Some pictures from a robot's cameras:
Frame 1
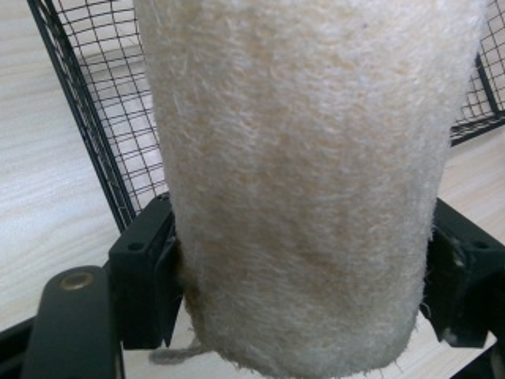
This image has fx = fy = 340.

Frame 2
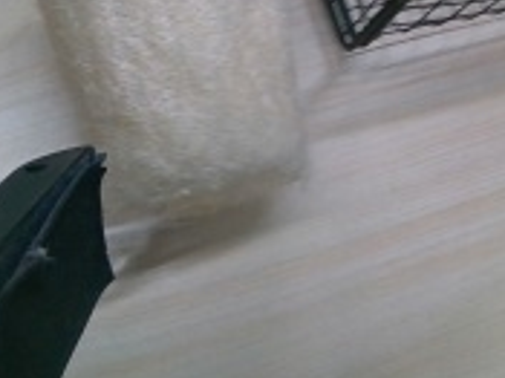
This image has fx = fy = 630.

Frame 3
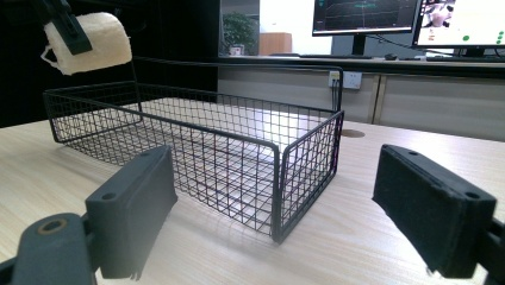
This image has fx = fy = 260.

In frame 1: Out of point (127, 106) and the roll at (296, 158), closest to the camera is the roll at (296, 158).
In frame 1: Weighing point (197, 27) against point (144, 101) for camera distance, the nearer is point (197, 27).
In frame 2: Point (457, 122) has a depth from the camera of 221 mm.
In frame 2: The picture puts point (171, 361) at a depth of 185 mm.
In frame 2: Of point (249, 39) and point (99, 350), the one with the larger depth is point (99, 350).
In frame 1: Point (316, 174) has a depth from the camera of 44 mm.
